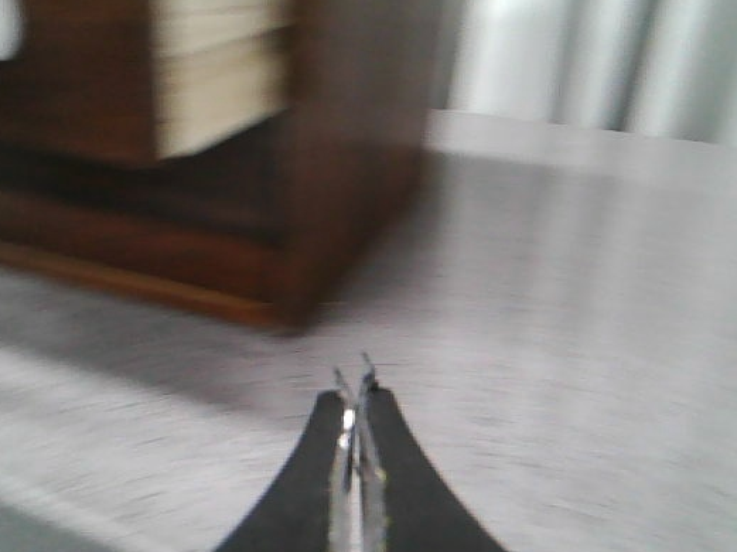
Looking at this photo, is the spot at pixel (685,416) farther from the camera than the spot at pixel (9,118)? Yes or no?
yes
In three-dimensional space, how far apart are the spot at pixel (9,118) and the spot at pixel (685,416), in centimetres?
29.7 centimeters
Kindly provide the distance between the spot at pixel (696,48) and the spot at pixel (214,222). Give it in centimetres.
54.0 centimeters
From this vantage point, how far off is the spot at pixel (524,310), in centimetres?
38.2 centimeters
Range to the spot at pixel (12,398), in centimetres?
30.2 centimeters
Measured from the camera, is the spot at pixel (696,48) farther than the spot at pixel (120,204)? Yes or no?
yes
Quick one: depth of the spot at pixel (214,222), in centimetres?
33.1 centimeters
